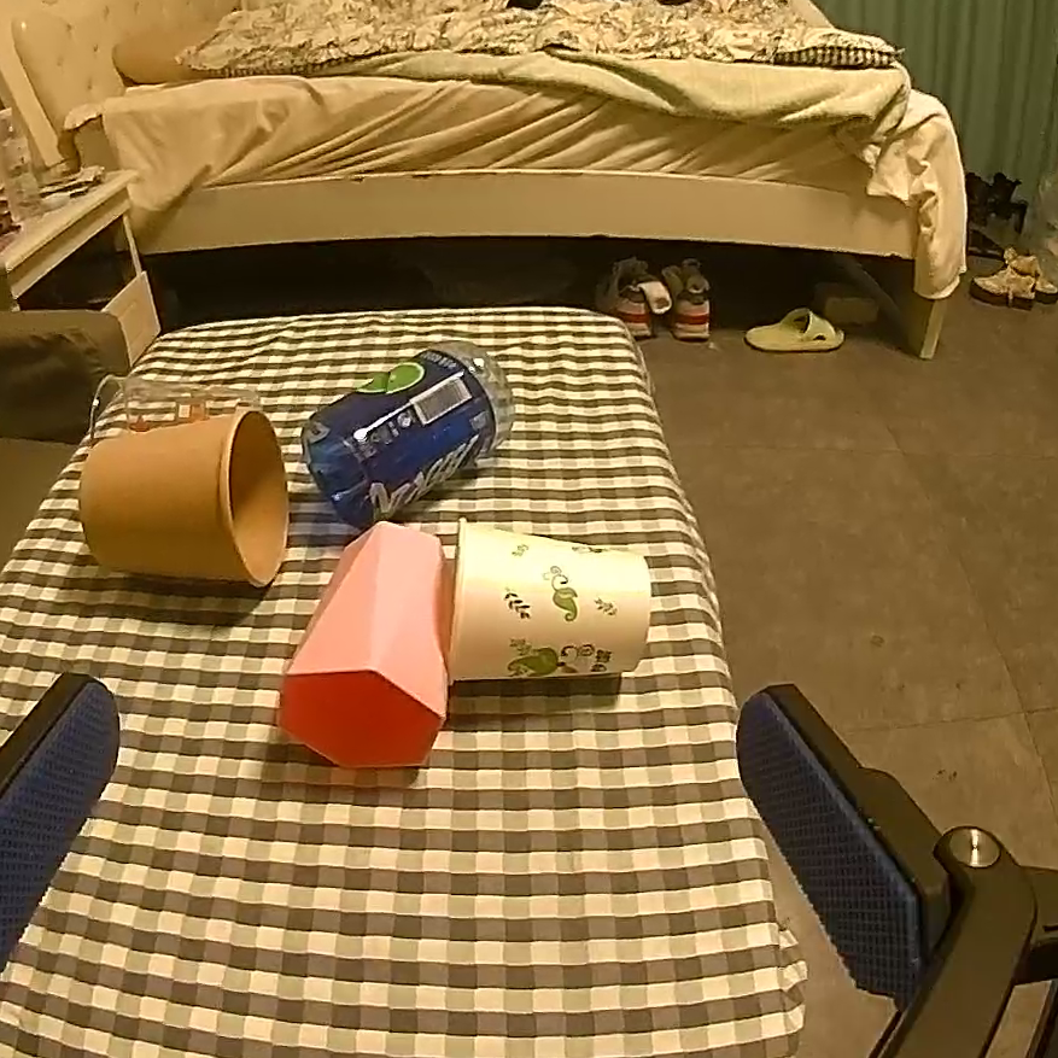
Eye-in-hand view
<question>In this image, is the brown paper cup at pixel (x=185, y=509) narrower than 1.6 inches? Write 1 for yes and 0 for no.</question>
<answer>0</answer>
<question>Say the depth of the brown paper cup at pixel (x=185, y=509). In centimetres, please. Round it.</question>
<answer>Approx. 33 centimetres</answer>
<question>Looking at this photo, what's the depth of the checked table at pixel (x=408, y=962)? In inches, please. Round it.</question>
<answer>Approx. 9 inches</answer>
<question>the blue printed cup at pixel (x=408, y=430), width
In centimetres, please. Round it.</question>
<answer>Approx. 7 centimetres</answer>
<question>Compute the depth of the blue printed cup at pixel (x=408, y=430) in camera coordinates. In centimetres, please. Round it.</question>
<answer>Approx. 39 centimetres</answer>
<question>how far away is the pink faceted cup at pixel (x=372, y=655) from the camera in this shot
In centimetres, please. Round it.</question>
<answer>Approx. 26 centimetres</answer>
